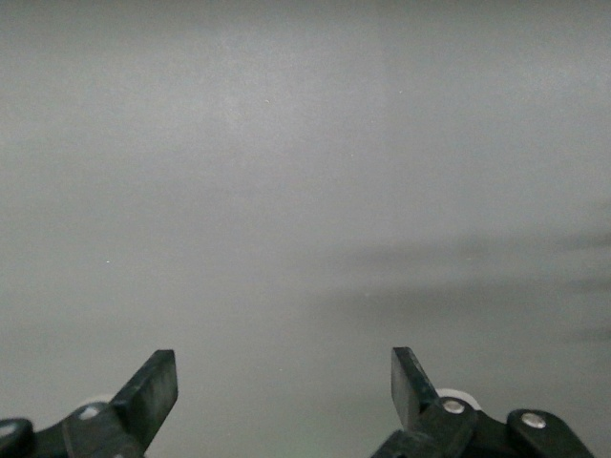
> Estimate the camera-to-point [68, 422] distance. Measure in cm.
10.2 cm
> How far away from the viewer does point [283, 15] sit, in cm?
49.2 cm
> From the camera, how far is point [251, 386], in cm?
59.8 cm
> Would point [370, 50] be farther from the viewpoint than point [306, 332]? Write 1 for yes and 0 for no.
0
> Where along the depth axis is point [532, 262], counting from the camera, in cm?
53.7 cm
